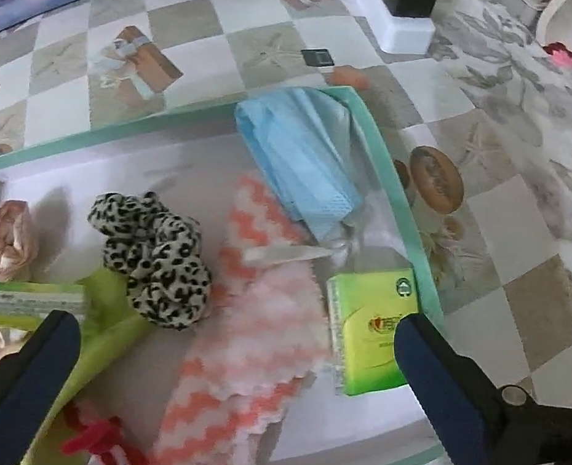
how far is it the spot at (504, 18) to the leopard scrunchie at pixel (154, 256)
45.3 centimetres
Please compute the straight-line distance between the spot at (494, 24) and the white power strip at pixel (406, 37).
16.0 centimetres
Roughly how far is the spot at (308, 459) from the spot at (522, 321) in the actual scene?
16.6 centimetres
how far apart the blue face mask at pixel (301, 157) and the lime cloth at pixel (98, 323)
14.8 centimetres
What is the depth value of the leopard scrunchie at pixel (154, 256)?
16.9 centimetres
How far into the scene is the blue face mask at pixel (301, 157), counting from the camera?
20.0 centimetres
